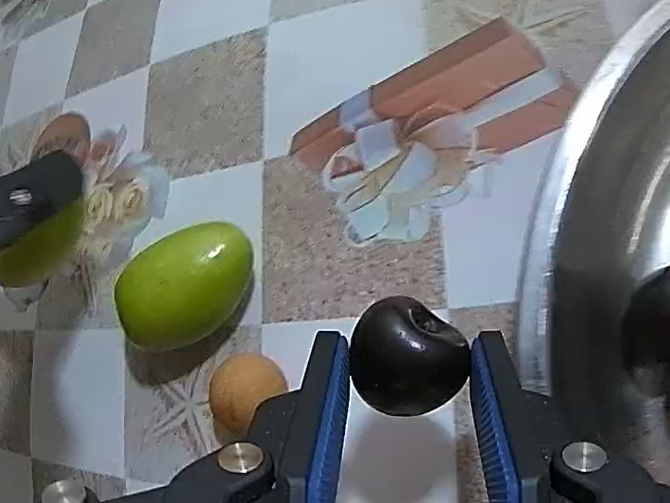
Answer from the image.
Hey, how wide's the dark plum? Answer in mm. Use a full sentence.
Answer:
The real width of the dark plum is roughly 26 mm.
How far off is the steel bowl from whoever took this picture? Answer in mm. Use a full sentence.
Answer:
The steel bowl sits 149 mm from the camera.
